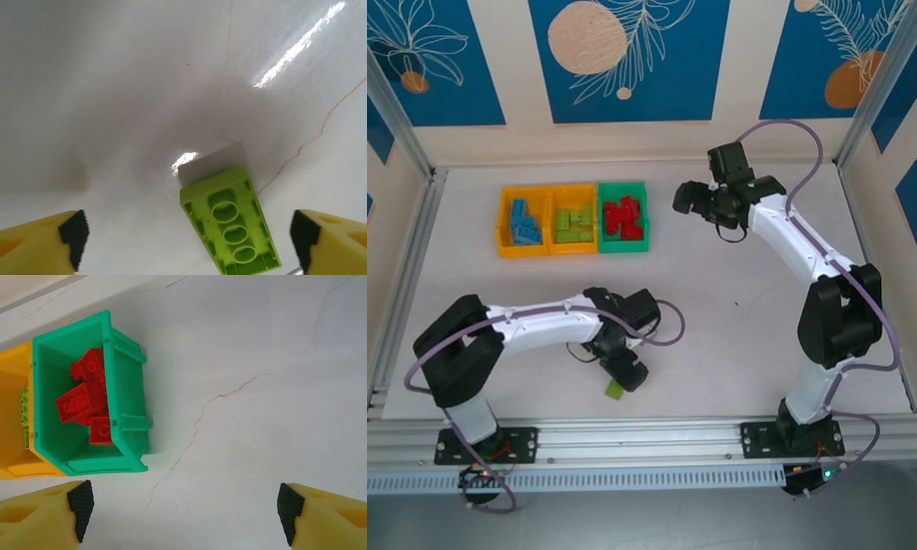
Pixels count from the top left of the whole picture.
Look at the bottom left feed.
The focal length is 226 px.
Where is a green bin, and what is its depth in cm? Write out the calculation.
Location: (129, 407)
Edges: (87, 318), (95, 472)
Size in pixels = √((95 − 87)² + (472 − 318)²) = 154 px
Physical size ≈ 18.6 cm
Distance from the camera = focal length × physical size / size in pixels = 226 × 18.6 / 154 = 27.3 cm
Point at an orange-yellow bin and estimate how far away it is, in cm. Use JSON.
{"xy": [11, 389], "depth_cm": 35.6}
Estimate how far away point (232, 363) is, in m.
0.264
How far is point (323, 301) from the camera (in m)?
0.233
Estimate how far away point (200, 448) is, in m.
0.270
